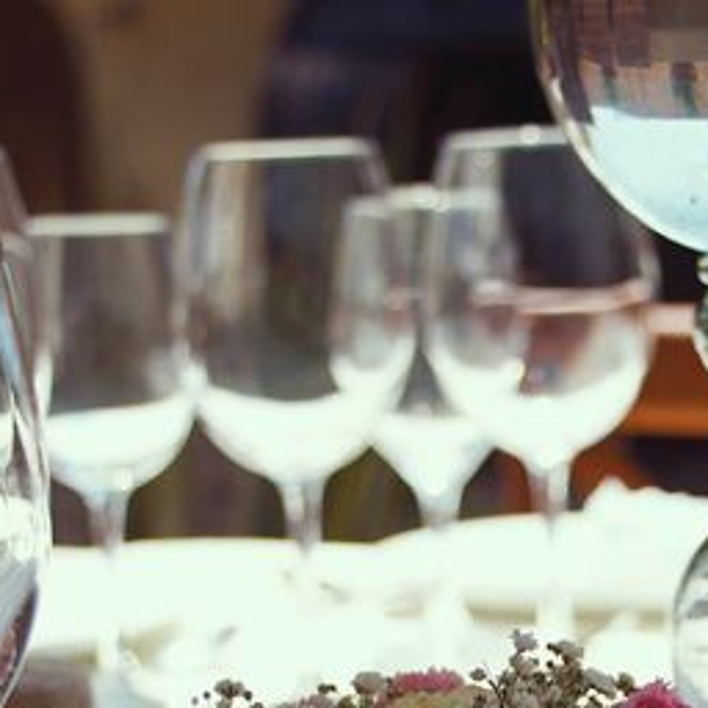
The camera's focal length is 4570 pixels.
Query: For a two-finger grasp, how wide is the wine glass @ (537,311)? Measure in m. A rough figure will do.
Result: 0.08 metres.
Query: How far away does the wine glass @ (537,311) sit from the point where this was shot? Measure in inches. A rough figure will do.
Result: 62 inches.
